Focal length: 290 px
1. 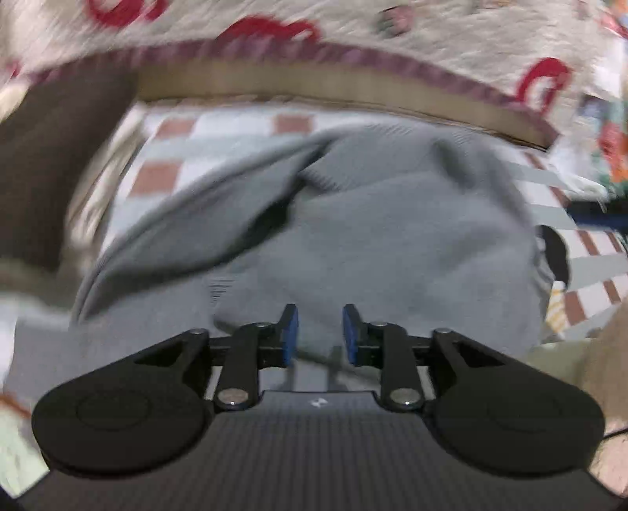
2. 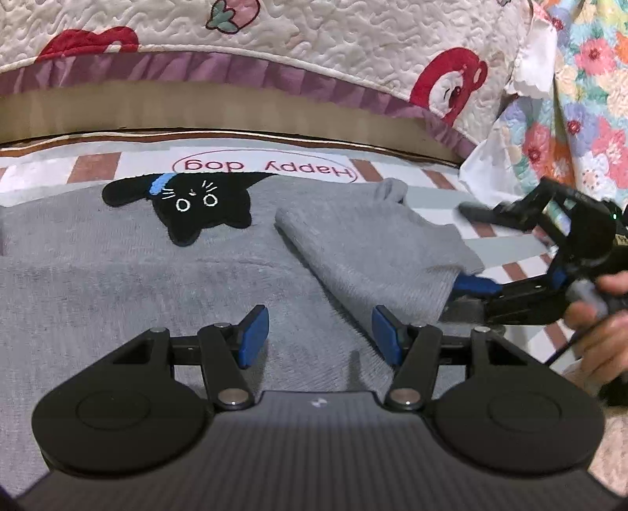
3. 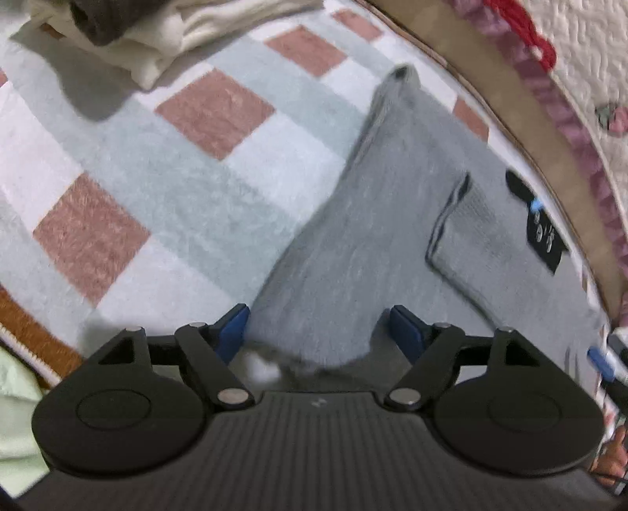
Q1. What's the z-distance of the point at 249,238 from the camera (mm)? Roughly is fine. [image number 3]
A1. 173 mm

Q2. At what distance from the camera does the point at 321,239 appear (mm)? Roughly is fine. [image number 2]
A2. 260 mm

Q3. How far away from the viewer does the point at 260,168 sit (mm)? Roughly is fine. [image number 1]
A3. 245 mm

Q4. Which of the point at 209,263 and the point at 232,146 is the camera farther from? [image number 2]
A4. the point at 232,146

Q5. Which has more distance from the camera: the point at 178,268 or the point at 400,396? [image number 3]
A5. the point at 178,268

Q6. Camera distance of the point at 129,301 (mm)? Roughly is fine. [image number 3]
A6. 134 mm

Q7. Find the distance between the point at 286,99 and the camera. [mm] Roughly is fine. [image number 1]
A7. 516 mm

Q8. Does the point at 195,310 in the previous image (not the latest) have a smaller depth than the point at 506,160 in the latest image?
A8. yes

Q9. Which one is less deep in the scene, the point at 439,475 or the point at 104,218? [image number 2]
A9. the point at 439,475

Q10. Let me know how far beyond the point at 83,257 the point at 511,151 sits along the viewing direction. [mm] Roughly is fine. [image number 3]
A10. 254 mm

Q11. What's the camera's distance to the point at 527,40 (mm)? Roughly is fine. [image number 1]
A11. 410 mm

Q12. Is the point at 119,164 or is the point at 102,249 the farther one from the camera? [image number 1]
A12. the point at 119,164

